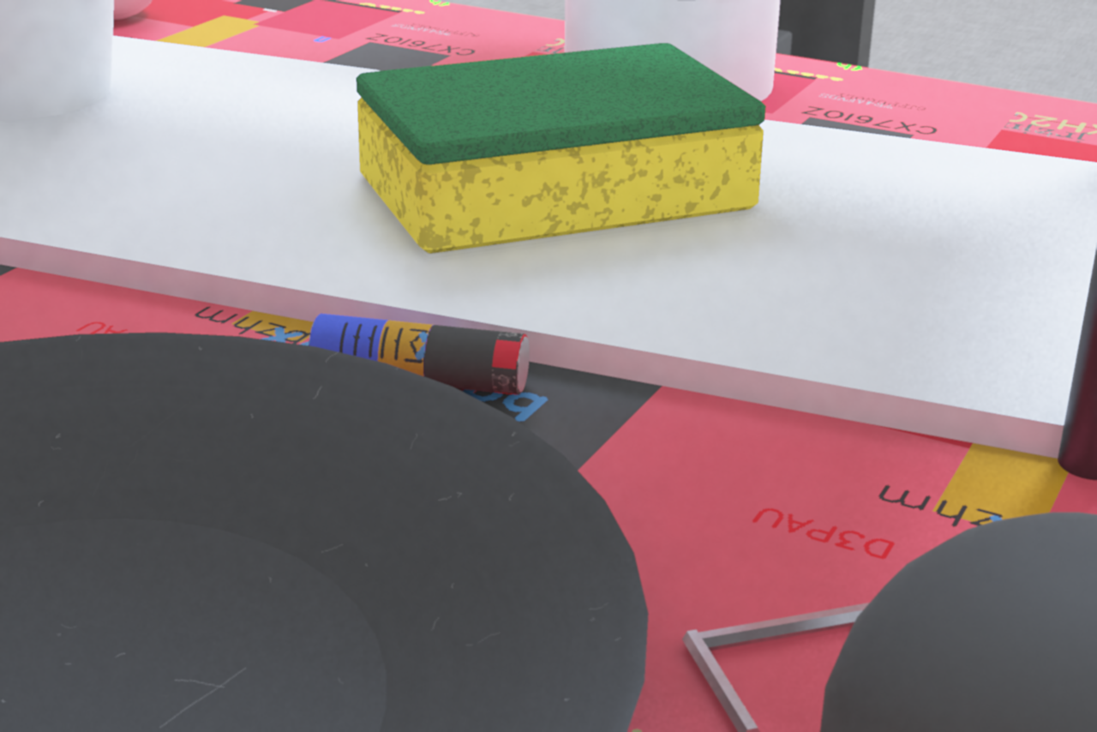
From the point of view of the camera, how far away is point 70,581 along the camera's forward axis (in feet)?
0.997

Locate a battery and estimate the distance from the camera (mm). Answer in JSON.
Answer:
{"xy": [431, 351], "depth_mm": 374}

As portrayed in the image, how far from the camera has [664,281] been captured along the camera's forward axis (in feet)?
1.370

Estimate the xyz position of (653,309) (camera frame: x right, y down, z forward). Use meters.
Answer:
(0.026, -0.014, 0.403)

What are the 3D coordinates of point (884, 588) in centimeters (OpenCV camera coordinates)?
(4.6, 3.0, 22.2)

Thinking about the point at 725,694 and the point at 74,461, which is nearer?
the point at 725,694

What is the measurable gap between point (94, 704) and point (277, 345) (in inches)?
3.87

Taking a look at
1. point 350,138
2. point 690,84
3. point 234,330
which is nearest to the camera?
point 234,330

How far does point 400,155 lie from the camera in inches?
17.08

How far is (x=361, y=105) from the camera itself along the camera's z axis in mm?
466

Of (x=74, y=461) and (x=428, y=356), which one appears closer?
(x=74, y=461)

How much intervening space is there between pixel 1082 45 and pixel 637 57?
11.739 feet

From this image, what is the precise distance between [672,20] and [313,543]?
11.40 inches

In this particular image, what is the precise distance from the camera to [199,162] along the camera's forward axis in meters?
0.490

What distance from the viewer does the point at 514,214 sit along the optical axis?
43.3 cm

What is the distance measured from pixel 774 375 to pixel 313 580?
12.3cm

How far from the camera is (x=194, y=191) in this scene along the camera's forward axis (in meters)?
0.469

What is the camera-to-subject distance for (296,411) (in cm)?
33.6
